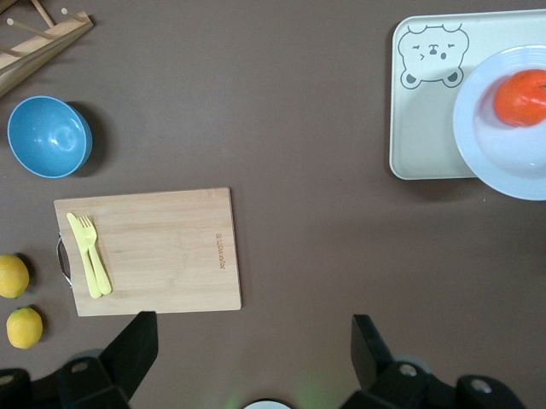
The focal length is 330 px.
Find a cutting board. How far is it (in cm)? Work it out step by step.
Position in the image: (165, 244)
Opposite edges: (68, 260), (235, 248)
Apparent span = √((235 − 68)² + (260 − 248)²) = 167 px
Real span ≈ 32.6 cm
Depth = focal length × real span / apparent span = 330 × 32.6 / 167 = 64.4 cm
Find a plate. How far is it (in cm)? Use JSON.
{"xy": [503, 153], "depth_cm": 56.9}
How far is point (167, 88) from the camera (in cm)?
57.5
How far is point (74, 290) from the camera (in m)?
0.646
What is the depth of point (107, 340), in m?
0.678
